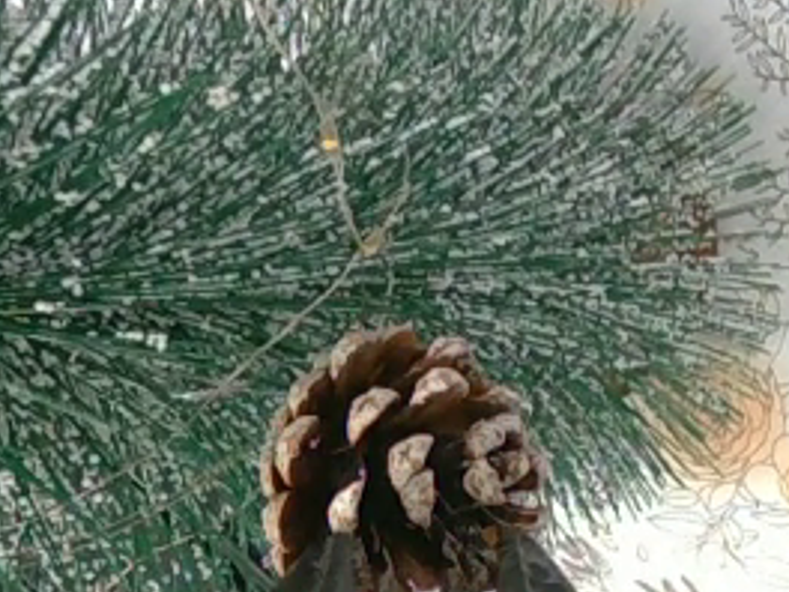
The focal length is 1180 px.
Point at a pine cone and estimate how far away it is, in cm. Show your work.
Position in the image: (398, 449)
Endpoints: (279, 410), (514, 528)
Size in the image = sqrt((514 - 279)^2 + (528 - 410)^2) = 263 px
True size: about 3.2 cm
Distance from the camera = focal length * true size / size in the image = 1180 * 3.2 / 263 = 14.4 cm
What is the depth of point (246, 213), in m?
0.16
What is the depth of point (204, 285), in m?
0.16
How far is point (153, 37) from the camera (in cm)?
15.1
